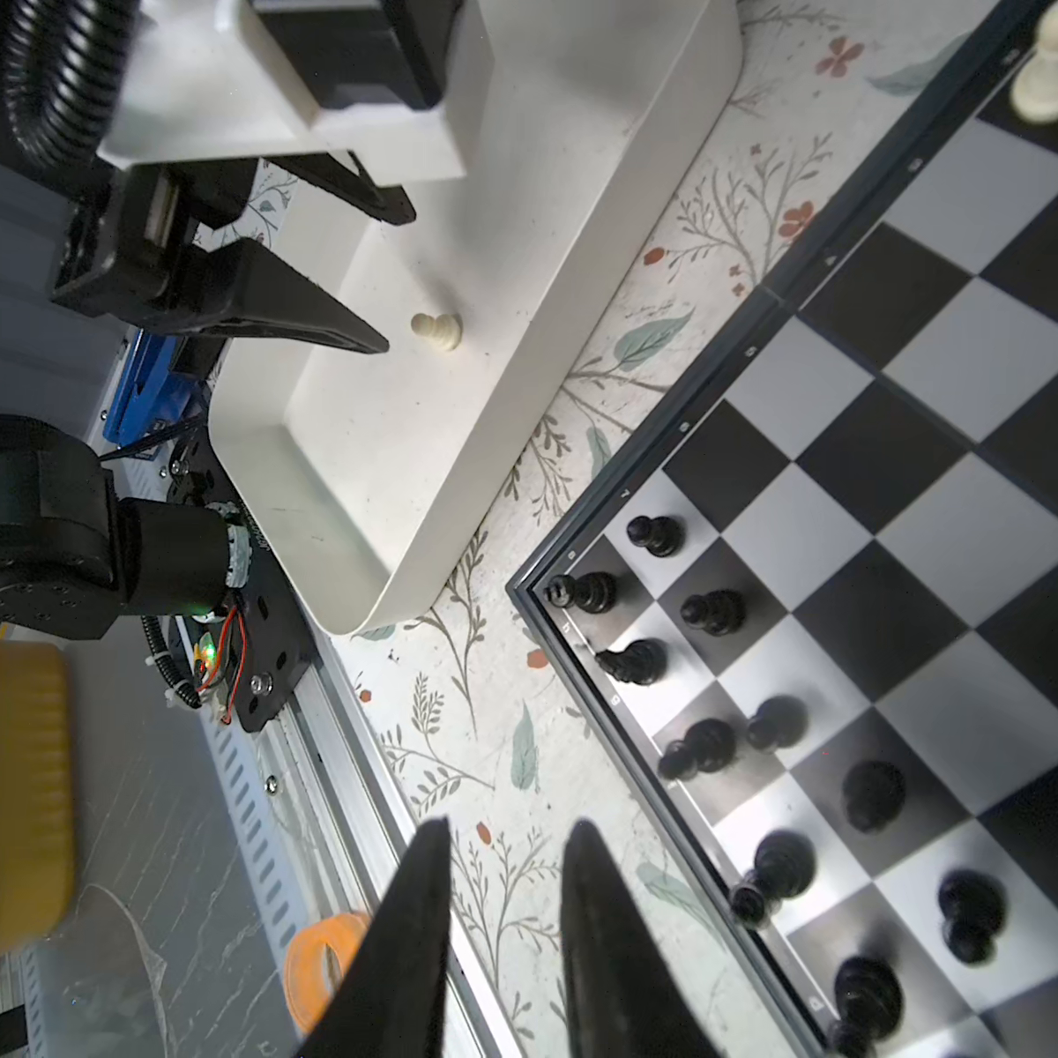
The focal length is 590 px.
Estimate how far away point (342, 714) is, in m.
0.301
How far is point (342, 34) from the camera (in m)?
0.108
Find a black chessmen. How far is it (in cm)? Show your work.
Pixel: (970, 894)
Edge pixels: (966, 870), (980, 964)
Apparent span = sqrt((980 - 966)**2 + (964 - 870)**2) = 95 px
Real span ~ 1.9 cm
Distance = focal length * real span / apparent span = 590 * 1.9 / 95 = 11.8 cm
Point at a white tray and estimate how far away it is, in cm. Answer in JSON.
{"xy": [370, 450], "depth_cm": 30.6}
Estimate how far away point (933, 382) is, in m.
0.145
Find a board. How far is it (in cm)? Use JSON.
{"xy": [1010, 453], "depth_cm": 13.5}
